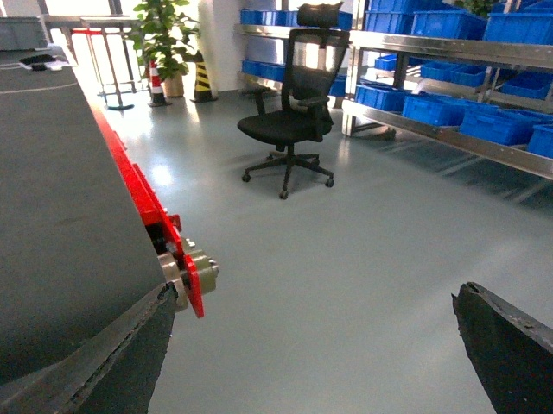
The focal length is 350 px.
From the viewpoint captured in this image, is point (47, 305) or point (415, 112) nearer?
point (47, 305)

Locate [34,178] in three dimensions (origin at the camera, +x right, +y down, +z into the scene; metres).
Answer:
(-0.487, -0.071, 0.679)

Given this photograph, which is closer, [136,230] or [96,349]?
[96,349]

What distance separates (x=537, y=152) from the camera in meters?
1.983

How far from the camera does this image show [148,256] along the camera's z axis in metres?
0.474

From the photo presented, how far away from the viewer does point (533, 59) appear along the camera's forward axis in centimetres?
185.7

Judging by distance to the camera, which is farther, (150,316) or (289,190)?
(289,190)

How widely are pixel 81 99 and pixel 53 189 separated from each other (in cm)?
74.2

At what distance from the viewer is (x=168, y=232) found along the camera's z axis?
54.0 centimetres

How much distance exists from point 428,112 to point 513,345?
2.674 meters

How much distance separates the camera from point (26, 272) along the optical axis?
0.433m

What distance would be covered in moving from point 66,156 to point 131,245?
1.434 ft

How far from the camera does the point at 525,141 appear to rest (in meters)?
2.203

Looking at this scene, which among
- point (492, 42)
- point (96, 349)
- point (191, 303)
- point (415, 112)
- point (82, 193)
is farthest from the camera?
point (415, 112)

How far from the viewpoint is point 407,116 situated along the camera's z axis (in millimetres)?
2592

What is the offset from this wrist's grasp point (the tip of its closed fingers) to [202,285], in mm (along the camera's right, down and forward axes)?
(-119, 74, 374)

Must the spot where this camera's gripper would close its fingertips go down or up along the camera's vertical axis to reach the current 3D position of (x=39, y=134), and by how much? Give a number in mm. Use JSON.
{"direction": "up", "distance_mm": 230}

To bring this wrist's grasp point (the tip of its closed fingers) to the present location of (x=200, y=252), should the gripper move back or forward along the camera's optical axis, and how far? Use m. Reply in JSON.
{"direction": "forward", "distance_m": 0.416}

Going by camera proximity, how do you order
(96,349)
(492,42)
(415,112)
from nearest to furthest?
(96,349), (492,42), (415,112)

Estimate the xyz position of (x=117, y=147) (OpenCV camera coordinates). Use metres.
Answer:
(-0.401, -0.163, 0.835)

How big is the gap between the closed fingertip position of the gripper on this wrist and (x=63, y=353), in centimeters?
42.4

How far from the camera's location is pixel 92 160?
0.756 meters

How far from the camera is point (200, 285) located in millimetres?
468

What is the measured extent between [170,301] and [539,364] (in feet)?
0.289

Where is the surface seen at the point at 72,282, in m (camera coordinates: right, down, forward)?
(-0.259, 0.084, 0.425)

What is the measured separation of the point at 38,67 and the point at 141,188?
163.9 cm

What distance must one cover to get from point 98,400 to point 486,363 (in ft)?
0.292
